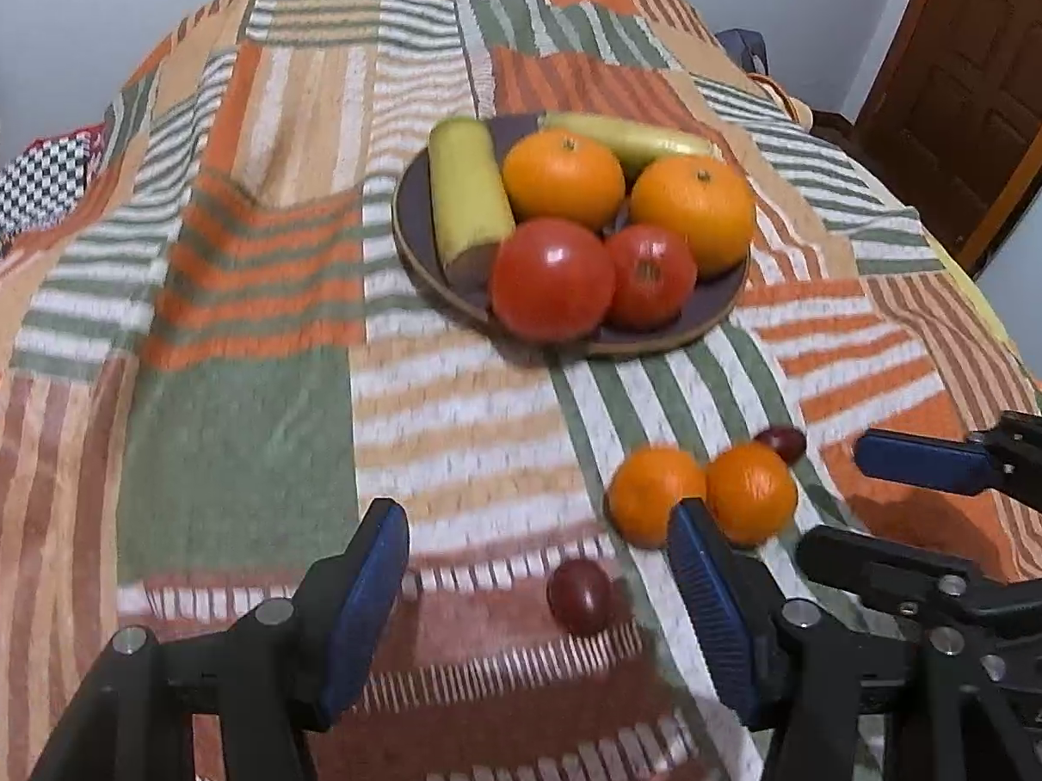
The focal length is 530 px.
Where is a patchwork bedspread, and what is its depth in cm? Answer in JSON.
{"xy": [169, 406], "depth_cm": 18.6}
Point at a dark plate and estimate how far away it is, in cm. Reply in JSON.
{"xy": [709, 305], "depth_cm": 24.7}
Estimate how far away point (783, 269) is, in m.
0.273
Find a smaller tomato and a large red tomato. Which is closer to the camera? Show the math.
Smaller tomato: at (656, 270), depth ≈ 21.5 cm
Large red tomato: at (551, 274), depth ≈ 19.2 cm
Comparison: 19.2 < 21.5
Closer to the camera: large red tomato
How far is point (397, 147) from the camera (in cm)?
30.0
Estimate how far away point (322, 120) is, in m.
0.322
